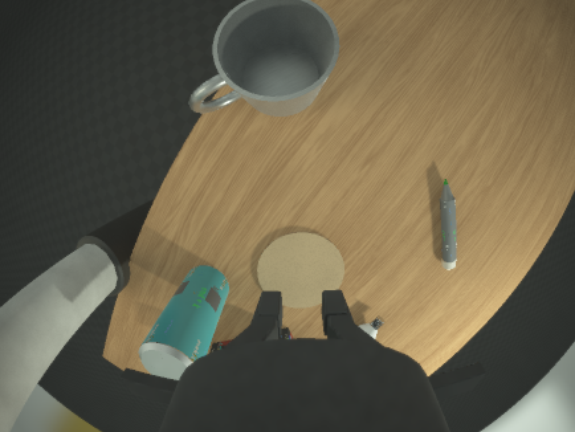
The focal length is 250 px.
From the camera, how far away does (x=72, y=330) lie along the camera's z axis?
0.168 metres

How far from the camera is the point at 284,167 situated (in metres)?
0.243

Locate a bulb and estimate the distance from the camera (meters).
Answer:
(372, 326), 0.279 meters

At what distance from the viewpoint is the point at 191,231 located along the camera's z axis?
264 millimetres

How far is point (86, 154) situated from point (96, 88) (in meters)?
0.318

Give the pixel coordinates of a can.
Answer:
[186, 324]

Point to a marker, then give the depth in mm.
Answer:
[448,227], 242 mm

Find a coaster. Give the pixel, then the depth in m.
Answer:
(301, 268), 0.271 m

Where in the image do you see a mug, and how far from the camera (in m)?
[270, 54], 0.207 m

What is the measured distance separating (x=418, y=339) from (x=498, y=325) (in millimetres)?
1697

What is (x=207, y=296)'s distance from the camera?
224 millimetres

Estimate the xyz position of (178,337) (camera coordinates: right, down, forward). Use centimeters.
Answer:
(-8.4, 9.1, 16.3)

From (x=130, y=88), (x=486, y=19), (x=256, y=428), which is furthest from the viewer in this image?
(x=130, y=88)

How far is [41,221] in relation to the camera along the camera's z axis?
1.017 metres

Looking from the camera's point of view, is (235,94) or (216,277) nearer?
(235,94)

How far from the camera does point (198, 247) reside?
10.59 inches

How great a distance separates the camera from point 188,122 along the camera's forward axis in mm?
888

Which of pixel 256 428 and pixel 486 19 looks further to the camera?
pixel 486 19

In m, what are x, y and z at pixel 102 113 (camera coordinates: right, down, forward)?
(-0.843, -0.470, 0.861)

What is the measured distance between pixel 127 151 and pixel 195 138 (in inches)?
36.70

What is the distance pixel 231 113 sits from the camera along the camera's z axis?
0.747 ft

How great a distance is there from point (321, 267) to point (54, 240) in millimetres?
1642
